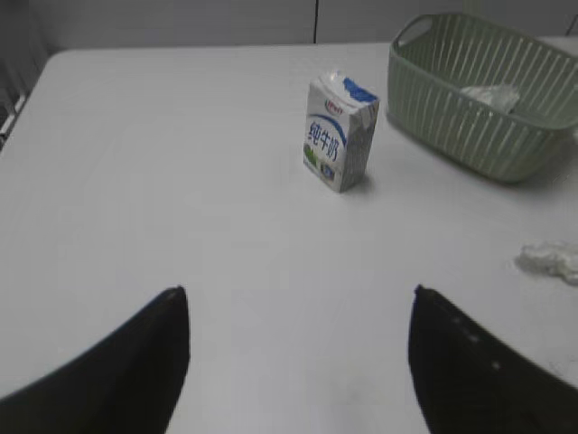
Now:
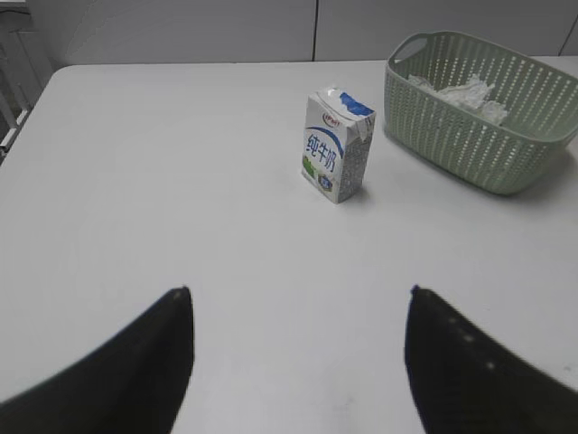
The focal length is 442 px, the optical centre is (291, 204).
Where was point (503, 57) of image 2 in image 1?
[510, 39]
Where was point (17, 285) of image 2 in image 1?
[17, 278]
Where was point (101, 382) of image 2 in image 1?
on the gripper
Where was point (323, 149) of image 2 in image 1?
[326, 137]
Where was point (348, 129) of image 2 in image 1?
[351, 117]
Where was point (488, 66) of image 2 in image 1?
[494, 48]
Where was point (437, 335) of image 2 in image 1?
on the gripper
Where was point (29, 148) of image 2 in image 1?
[26, 137]
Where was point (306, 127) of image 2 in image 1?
[308, 115]
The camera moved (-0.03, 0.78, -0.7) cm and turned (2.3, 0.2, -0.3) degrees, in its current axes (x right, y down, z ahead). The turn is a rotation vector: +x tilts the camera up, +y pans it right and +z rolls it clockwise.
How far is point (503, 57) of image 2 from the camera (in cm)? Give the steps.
In image 1: (510, 39)
Lens distortion: small
Without the rotation = (510, 39) rotated by (-2.3, -0.2, 0.3) degrees = (506, 60)
Shift in x = 506 − 503 = 3 px, too small to triangulate
Depth by eye ≈ 54.5 cm
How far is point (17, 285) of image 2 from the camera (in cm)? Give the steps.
In image 1: (17, 278)
Lens distortion: small
Without the rotation = (17, 278) rotated by (-2.3, -0.2, 0.3) degrees = (12, 295)
Shift in y = 295 − 285 = 10 px
Pixels from centre = 295 − 204 = 91 px
Depth = (focal length × move down − pixels from centre × move ahead) ÷ shift = (442 × 0.78 − 91 × (-0.7)) ÷ 10 = (344.76 − (-63.7)) ÷ 10 = 408.46 ÷ 10 = 40.8 cm
